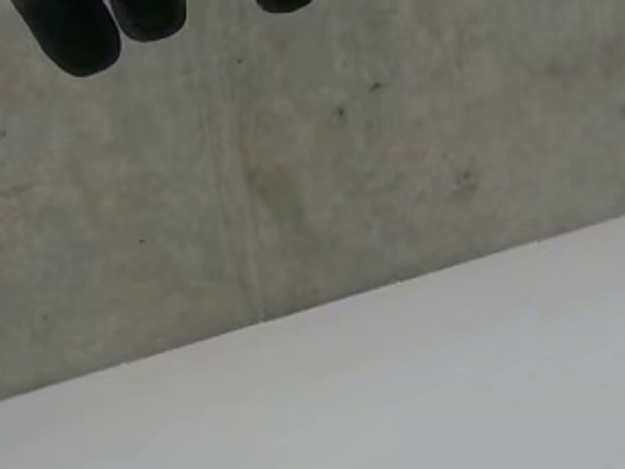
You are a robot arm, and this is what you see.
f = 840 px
distance from camera to the rough grey wall near (356, 180): 70.9 cm
the point at (287, 298) rearward offset from the point at (465, 345): 12.9 cm
camera depth of the point at (514, 76): 75.9 cm
the point at (407, 161) observed depth: 72.6 cm
